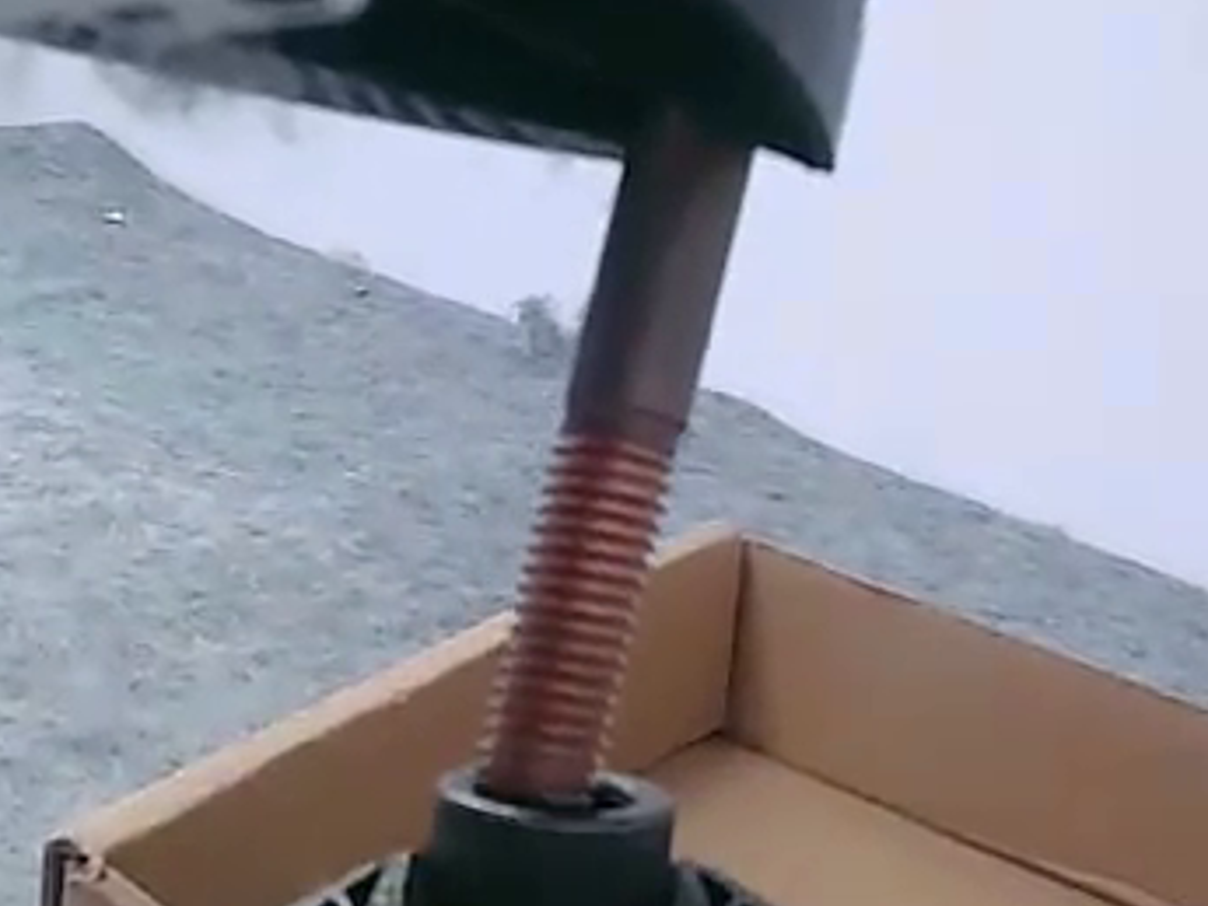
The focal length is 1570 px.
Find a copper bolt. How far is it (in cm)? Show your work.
Position in the image: (649, 320)
Edges: (530, 799), (696, 127)
Size in the image = √((696 - 530)² + (799 - 127)²) = 692 px
Real size ≈ 4.9 cm
Depth = focal length × real size / size in the image = 1570 × 4.9 / 692 = 11.1 cm
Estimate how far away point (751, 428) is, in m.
0.471
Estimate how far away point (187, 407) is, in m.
0.414
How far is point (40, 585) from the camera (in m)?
0.311
